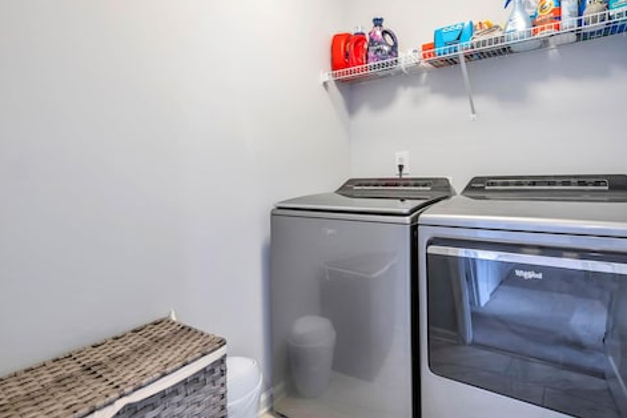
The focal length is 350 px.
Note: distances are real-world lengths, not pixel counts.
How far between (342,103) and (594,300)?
1709 mm

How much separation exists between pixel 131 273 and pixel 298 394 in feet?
2.97

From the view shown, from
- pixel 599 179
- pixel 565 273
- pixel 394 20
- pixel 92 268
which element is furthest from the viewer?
pixel 394 20

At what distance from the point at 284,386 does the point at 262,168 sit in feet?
3.40

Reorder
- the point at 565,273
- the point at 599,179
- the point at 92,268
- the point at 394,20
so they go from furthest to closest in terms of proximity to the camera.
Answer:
1. the point at 394,20
2. the point at 599,179
3. the point at 92,268
4. the point at 565,273

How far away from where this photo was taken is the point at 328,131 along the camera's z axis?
212cm

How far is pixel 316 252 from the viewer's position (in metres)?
1.50

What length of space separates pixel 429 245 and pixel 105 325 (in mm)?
1111

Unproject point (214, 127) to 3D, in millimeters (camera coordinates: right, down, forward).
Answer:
(-404, -341, 1508)

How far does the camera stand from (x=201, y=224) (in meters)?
1.46

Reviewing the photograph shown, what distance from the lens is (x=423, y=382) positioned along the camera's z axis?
124 cm

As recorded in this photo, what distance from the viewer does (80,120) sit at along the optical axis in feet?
3.73

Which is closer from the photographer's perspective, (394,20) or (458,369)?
(458,369)

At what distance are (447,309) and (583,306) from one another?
15.6 inches

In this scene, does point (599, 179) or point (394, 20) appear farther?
point (394, 20)

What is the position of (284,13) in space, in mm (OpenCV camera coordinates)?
(-141, -999, 1830)

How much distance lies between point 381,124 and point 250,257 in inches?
45.6

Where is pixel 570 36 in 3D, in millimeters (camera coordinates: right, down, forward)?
(1083, -724, 1409)

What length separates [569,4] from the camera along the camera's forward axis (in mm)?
1344

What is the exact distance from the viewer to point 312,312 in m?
1.52

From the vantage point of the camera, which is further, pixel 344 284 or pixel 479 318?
pixel 344 284

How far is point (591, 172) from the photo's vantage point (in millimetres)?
1512

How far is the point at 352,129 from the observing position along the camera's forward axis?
2.31 metres
